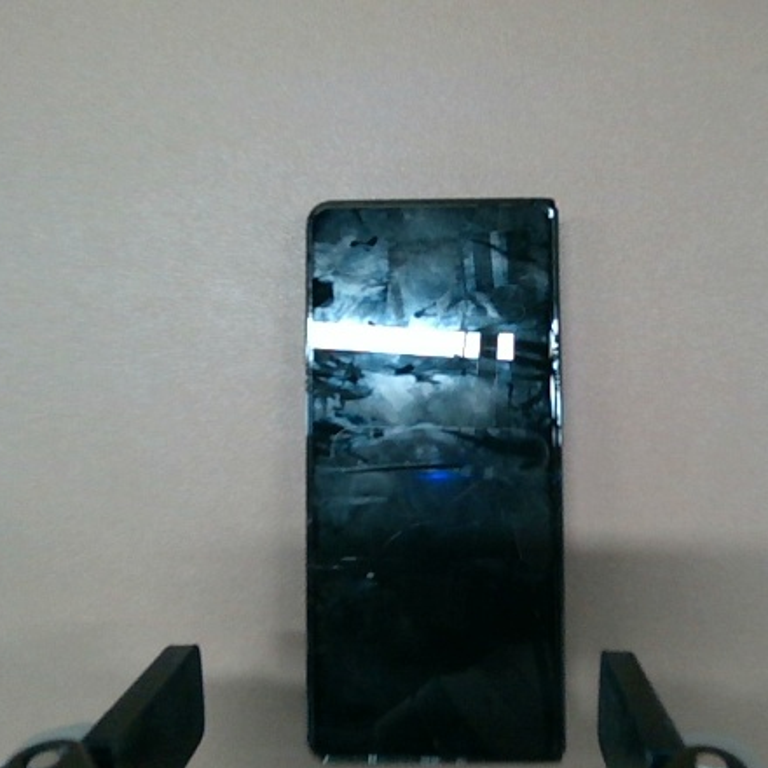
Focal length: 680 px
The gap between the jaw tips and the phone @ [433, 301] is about 9.5 cm.
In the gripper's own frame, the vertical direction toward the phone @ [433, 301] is up.
